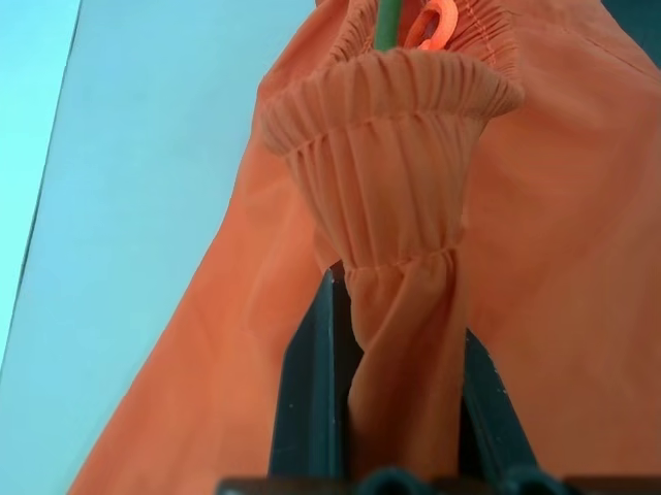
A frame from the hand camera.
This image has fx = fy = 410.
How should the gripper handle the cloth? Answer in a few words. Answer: Grip it gently, without tearing it.
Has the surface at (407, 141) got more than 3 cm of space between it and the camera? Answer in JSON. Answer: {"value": true}
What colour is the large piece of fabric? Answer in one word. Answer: Orange
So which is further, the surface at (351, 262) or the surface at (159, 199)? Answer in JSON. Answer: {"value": "surface at (159, 199)"}
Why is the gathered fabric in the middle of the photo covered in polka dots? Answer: It isn't; the fabric is plain.
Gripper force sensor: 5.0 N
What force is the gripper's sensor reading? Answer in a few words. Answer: 5.0 N
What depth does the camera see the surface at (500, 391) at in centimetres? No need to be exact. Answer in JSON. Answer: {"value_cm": 6}
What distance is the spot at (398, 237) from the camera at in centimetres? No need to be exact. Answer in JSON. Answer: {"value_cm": 6}
